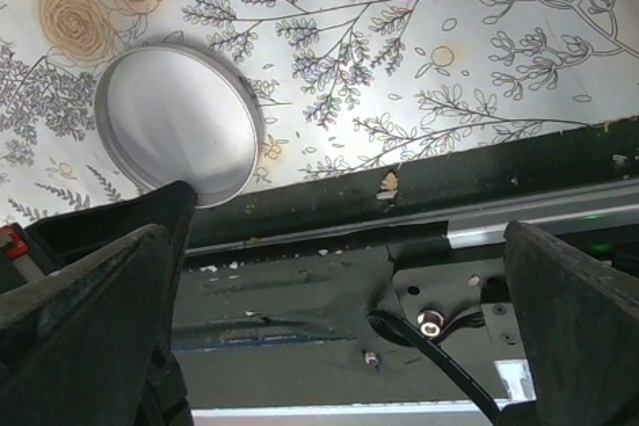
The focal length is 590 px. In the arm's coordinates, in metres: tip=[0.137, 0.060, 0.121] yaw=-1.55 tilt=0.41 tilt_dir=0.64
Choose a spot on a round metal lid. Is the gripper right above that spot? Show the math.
Round metal lid: at (175, 110)
Going straight down, the gripper lands at: (408, 65)
Offset right in the image: about -0.113 m
Offset up in the image: about -0.033 m
Image right, in the arm's axes = (cos(yaw), sin(yaw)) = (cos(-1.55), sin(-1.55)) = (0.021, -1.000)
Image up, in the arm's axes = (-sin(yaw), cos(yaw)) = (1.000, 0.021)
Move = offset right * image right + offset up * image up = -0.113 * (0.021, -1.000) + (-0.033) * (1.000, 0.021) = (-0.035, 0.112) m
New position = tip + move = (0.137, 0.060) + (-0.035, 0.112) = (0.102, 0.172) m
Distance to move = sqrt((-0.035)^2 + 0.112^2) = 0.117 m
Lined up (within 0.02 m)? 0.117 >= 0.02, so no
